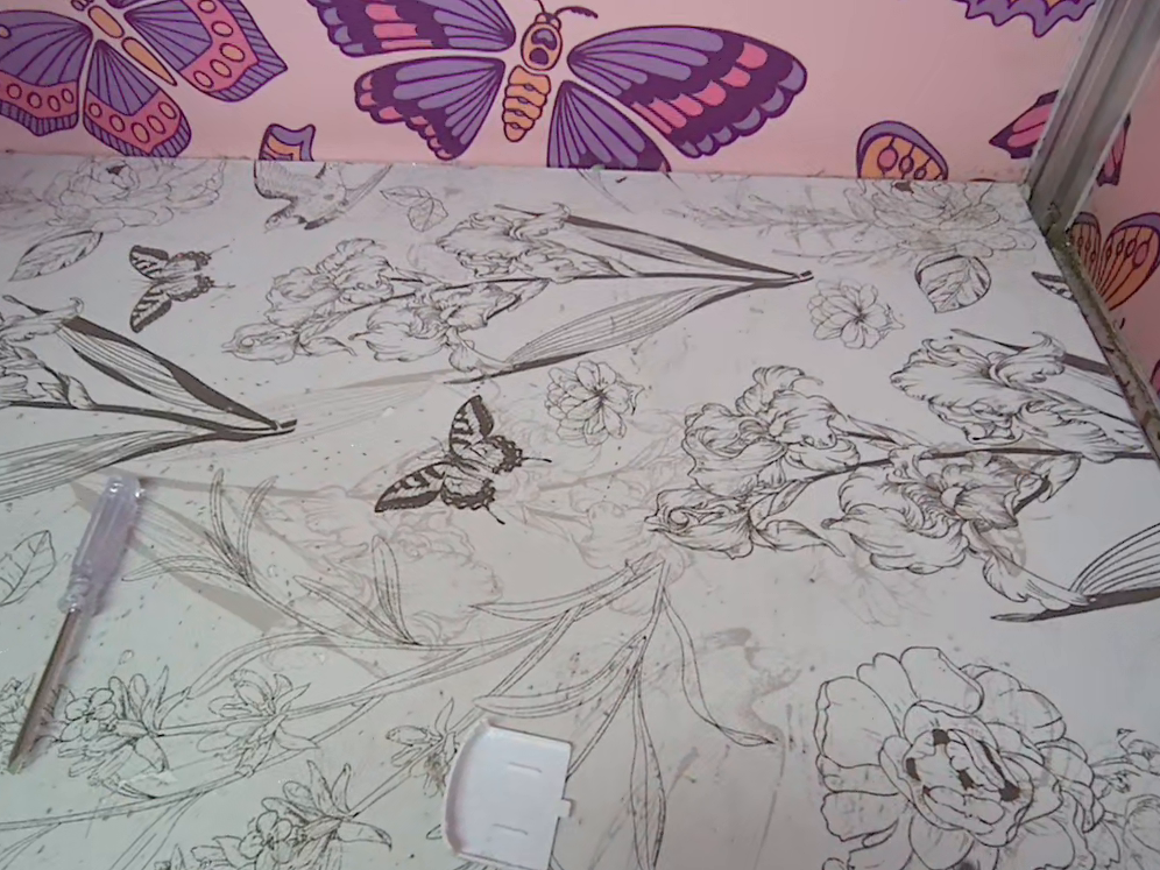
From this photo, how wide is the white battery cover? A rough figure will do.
47 mm.
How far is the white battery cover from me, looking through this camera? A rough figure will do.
304 mm.
